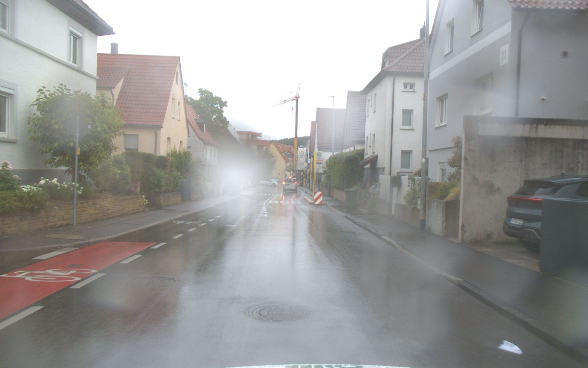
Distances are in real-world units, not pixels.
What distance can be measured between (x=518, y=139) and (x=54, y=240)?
1079cm

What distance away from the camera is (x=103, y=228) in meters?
13.8

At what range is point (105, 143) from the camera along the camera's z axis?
54.6 feet

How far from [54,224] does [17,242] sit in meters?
2.29

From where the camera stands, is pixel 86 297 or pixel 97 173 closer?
pixel 86 297

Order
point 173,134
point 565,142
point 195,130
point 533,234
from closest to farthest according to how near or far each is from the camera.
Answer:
point 533,234
point 565,142
point 173,134
point 195,130

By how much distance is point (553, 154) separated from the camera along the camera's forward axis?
11.6 meters

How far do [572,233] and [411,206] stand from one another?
28.2ft

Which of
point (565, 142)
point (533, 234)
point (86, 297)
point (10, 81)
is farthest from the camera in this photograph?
point (86, 297)

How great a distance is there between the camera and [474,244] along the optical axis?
11.3m

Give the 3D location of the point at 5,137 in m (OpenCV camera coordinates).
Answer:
(-8.70, -1.24, 14.67)

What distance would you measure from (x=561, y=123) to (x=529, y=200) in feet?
10.3

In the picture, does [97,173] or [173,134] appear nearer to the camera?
[97,173]

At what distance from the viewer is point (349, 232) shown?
3158cm

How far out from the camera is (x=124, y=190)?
816 inches

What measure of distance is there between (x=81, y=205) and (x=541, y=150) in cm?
1269

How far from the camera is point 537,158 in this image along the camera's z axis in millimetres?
11593

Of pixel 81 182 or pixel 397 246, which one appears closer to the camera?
pixel 397 246

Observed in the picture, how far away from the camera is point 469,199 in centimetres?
1155

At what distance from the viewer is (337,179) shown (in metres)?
37.1

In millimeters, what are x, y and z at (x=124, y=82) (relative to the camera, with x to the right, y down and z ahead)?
(-11896, -6423, 33661)

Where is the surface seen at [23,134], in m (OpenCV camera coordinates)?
(-8.63, -1.38, 15.51)

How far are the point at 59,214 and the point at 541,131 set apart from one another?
12.4m
